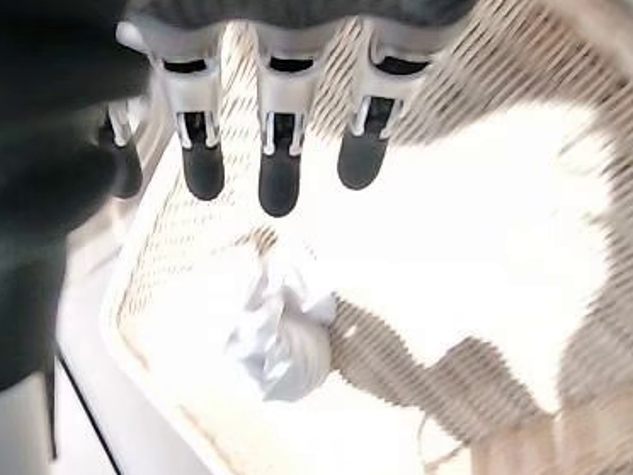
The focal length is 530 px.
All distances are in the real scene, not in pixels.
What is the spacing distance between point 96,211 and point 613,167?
0.336 metres

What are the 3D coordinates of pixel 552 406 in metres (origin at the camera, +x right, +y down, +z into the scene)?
(0.159, 0.118, 0.396)

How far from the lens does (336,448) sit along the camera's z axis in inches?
18.72

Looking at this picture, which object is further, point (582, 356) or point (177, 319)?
point (177, 319)

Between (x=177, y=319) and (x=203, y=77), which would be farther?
(x=177, y=319)

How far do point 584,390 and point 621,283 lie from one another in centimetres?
7.7

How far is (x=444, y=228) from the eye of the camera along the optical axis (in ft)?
1.275

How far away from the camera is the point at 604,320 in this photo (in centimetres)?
36.8

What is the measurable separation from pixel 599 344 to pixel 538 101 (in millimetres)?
155

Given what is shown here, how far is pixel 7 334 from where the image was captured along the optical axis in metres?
0.058

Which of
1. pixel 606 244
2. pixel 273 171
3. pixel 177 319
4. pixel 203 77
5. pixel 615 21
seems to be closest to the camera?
pixel 203 77

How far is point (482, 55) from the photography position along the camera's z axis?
1.150 feet

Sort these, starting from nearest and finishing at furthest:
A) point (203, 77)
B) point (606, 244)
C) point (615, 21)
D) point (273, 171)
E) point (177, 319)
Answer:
1. point (203, 77)
2. point (273, 171)
3. point (615, 21)
4. point (606, 244)
5. point (177, 319)

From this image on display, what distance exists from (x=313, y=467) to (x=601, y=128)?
1.131 feet

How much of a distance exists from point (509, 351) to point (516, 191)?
0.109 metres

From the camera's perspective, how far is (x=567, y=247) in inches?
14.33

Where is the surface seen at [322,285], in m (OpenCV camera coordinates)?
(0.004, 0.038, 0.432)

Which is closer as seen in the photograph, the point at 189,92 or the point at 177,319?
the point at 189,92

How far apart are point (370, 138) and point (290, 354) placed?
0.266m

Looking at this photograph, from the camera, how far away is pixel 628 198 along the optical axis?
13.57 inches

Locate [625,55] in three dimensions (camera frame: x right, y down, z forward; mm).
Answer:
(140, -82, 303)

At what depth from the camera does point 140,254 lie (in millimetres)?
468

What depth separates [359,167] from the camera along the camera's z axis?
18.7cm
